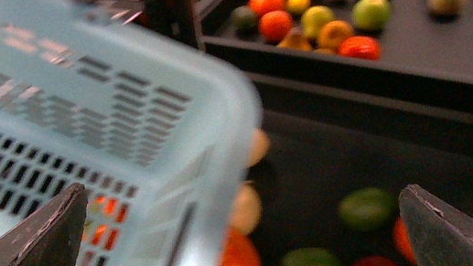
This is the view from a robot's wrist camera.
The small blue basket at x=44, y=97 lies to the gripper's left.
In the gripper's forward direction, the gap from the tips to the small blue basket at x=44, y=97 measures 0.213 m.
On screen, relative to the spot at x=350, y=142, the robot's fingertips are lower.
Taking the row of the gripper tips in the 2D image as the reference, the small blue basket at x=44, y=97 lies above it.
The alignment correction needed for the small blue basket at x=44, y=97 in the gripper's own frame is 0.157 m to the left and 0.079 m down.
